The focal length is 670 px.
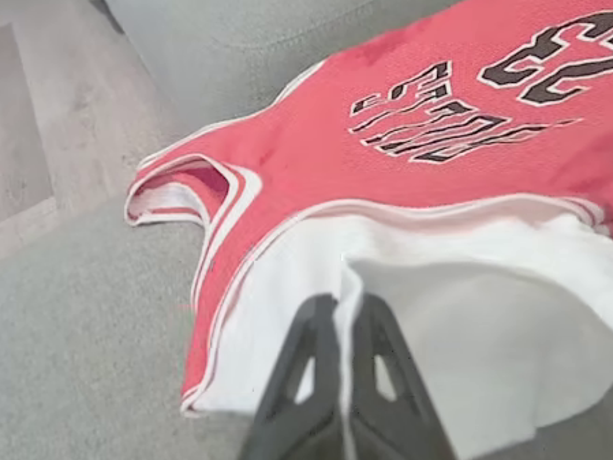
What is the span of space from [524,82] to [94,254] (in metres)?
0.245

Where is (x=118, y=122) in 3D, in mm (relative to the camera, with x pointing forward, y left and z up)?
(1384, 379, 218)

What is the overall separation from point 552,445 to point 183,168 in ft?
0.812

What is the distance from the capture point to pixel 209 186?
354 mm

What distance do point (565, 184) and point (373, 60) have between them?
0.240 meters

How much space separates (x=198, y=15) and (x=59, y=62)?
1174 mm

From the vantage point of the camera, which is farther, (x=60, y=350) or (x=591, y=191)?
(x=60, y=350)

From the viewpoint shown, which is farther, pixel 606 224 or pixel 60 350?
pixel 60 350

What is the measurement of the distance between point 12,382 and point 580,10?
13.43 inches

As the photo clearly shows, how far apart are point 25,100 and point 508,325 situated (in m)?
1.674

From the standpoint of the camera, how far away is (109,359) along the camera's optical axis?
0.983 feet

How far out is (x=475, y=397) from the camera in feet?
0.493

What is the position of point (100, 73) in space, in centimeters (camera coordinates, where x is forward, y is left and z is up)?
(161.1, 48.2, 36.9)

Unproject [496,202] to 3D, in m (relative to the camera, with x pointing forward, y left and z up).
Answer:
(0.191, -0.055, 0.008)

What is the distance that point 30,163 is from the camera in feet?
4.464

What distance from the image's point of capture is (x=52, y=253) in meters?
0.394

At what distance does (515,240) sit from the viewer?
0.172 metres

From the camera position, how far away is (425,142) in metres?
0.298

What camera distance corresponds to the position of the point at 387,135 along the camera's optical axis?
0.326 meters

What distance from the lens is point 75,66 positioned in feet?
5.588
